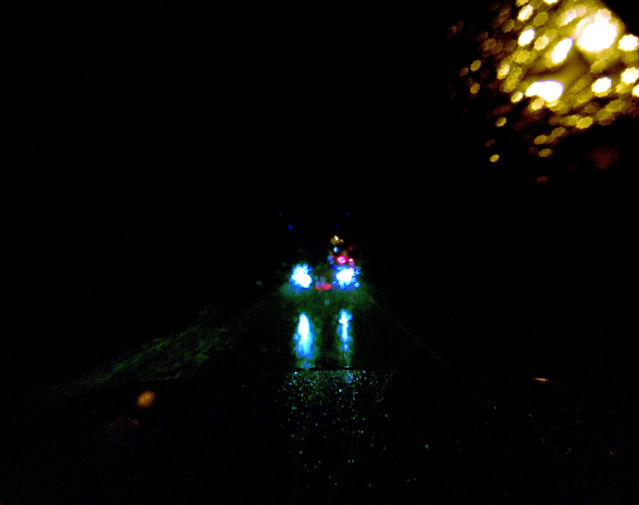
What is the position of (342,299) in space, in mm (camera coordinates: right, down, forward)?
(801, 1644, 8293)

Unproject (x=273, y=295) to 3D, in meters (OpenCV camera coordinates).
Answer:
(-1.99, 1.69, 9.37)

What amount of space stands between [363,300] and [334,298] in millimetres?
1034

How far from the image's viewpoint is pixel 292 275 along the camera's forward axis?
17.7 meters

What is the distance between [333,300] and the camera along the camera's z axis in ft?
26.4

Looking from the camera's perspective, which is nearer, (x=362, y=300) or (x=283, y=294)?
(x=362, y=300)

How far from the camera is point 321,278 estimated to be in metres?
7.65

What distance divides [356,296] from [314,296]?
6.74 ft

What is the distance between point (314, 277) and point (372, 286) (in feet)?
15.9

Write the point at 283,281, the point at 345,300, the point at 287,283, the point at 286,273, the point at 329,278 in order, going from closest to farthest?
the point at 329,278 → the point at 345,300 → the point at 287,283 → the point at 283,281 → the point at 286,273

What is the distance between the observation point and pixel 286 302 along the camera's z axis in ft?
26.3

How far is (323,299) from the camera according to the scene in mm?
7819

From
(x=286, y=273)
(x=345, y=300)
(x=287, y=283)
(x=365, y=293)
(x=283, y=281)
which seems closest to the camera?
(x=345, y=300)

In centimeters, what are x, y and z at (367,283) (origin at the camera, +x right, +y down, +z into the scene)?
(261, 158, 1251)

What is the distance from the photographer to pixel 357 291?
986 cm

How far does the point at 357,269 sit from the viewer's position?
22.6m

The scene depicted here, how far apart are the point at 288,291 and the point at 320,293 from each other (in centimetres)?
333

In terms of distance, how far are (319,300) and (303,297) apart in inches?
24.1

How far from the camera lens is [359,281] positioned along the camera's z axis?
13306 millimetres

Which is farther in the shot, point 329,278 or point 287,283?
point 287,283

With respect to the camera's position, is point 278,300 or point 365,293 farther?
point 365,293

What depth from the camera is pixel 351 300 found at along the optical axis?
26.6 ft

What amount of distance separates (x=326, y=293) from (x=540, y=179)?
36.6ft
